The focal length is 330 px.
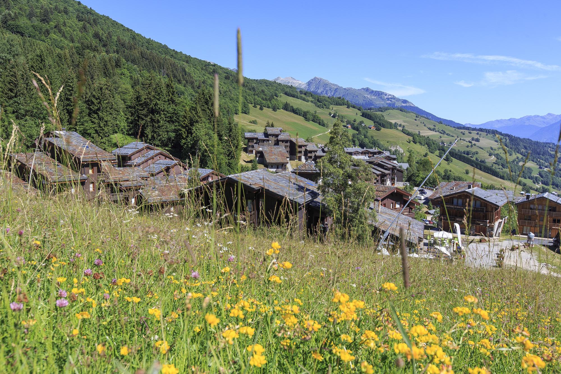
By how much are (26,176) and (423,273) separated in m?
5.40

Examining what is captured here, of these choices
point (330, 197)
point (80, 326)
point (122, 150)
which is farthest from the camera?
point (122, 150)

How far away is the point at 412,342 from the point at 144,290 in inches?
64.5

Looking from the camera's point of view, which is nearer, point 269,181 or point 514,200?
point 514,200

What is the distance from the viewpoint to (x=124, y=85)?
256 ft

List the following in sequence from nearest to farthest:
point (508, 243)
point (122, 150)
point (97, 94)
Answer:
point (508, 243) < point (122, 150) < point (97, 94)

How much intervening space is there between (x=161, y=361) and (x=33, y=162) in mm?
2305

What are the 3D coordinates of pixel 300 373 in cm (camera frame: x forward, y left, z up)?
(146, -9, -82)

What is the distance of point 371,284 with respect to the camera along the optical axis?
3.05 metres

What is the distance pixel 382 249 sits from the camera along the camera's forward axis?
5.63m

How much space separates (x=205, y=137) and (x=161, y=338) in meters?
52.4

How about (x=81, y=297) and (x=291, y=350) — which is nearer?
(x=291, y=350)

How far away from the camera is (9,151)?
2.98 metres

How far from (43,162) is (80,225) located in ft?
3.44

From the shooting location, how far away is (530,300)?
336cm

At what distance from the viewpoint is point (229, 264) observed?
113 inches

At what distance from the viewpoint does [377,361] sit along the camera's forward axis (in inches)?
63.2

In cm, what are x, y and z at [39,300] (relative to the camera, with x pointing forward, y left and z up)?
(176, 128, -60)

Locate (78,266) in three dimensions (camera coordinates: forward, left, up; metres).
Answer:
(2.35, 1.43, -0.57)

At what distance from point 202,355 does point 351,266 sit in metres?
2.08

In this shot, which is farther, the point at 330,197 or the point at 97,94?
the point at 97,94

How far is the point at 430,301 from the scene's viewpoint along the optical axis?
11.1 ft

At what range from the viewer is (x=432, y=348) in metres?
1.32
